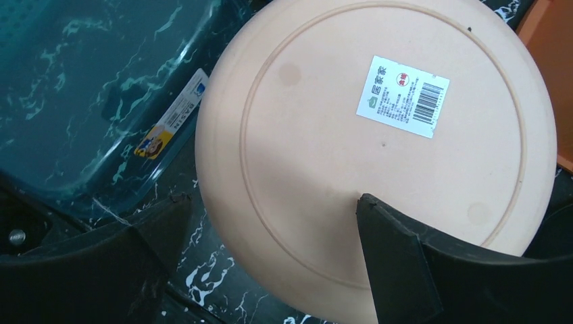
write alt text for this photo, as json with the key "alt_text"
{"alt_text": "a round pale pink-beige plastic object with a barcode label, next to a teal plastic container on a dark marbled surface, with black gripper fingers in front"}
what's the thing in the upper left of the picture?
it's a teal plastic container with a label stuck on it.
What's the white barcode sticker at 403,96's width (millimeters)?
42 millimetres
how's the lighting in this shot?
fairly dim, with soft glare
